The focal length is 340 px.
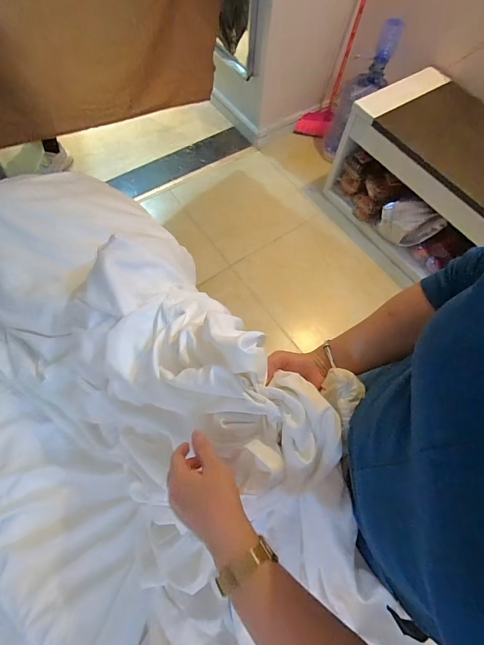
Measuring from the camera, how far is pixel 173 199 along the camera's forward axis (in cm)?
185.5

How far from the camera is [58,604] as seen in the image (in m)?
0.596

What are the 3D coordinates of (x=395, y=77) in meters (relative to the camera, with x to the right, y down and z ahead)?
(0.804, -1.280, 1.755)

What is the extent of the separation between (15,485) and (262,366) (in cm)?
60.2

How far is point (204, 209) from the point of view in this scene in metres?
1.760

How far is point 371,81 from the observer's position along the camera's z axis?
1.731m

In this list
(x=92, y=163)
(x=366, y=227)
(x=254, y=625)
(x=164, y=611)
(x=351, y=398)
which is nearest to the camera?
(x=254, y=625)

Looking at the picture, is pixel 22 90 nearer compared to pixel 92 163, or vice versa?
pixel 22 90

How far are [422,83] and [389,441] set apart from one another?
185.4cm

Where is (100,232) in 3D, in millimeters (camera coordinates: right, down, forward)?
(-371, -235, 879)

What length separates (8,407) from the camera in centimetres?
73.6

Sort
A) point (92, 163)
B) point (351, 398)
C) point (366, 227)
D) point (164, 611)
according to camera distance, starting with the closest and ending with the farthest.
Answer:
point (351, 398) → point (164, 611) → point (366, 227) → point (92, 163)

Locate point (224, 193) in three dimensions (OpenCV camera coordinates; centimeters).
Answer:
(-9.9, -71.2, 184.4)

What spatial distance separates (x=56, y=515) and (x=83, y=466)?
0.316 feet

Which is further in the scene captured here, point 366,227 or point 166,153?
point 166,153

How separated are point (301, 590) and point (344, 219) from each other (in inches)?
68.82

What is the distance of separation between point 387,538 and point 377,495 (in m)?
0.032

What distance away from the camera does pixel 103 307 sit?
0.638 metres

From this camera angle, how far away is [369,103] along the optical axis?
1432 mm

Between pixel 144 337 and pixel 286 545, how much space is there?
39.7 centimetres

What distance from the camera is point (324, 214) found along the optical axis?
184.8 centimetres

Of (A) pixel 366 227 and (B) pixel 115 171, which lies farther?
(B) pixel 115 171

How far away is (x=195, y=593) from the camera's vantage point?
0.560 metres
